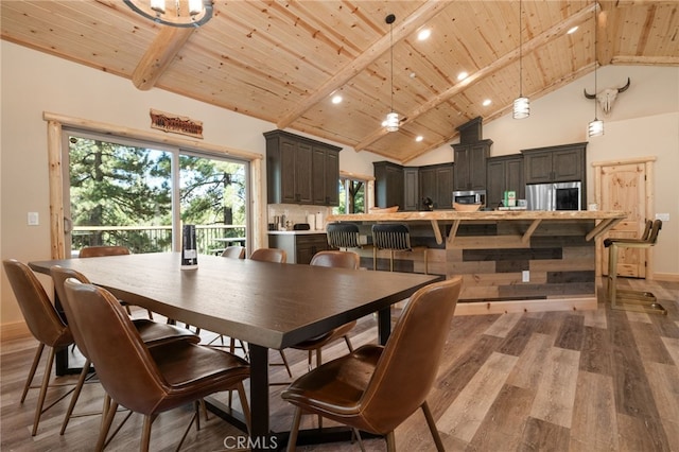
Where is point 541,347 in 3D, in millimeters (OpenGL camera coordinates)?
(1668, -1003, -2674)

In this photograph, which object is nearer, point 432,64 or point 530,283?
point 530,283

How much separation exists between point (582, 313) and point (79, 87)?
584 cm

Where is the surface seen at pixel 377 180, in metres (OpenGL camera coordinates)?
(0.87, 1.04, -7.49)

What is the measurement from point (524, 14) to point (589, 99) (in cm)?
301

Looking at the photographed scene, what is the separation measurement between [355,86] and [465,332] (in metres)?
3.86

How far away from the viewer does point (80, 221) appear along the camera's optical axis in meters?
3.48

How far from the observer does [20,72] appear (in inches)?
116

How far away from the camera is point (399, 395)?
36.7 inches

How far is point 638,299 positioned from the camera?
4012 millimetres

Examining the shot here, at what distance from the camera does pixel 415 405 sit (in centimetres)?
101

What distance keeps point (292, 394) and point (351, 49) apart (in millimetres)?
4238

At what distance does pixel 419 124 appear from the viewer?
6.77m

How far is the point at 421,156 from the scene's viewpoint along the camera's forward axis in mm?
8258

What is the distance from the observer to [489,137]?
24.3 ft

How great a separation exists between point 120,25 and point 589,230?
5294mm

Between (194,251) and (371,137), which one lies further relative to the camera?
(371,137)

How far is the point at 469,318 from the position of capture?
3.45 meters

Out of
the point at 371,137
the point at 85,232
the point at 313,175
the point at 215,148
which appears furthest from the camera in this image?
the point at 371,137

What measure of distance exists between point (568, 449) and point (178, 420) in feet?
6.38

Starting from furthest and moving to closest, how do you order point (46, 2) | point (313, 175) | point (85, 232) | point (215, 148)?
point (313, 175) → point (215, 148) → point (85, 232) → point (46, 2)

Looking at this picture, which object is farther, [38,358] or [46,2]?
[46,2]

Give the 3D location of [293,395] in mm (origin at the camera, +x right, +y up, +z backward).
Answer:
(-154, -566, -1083)
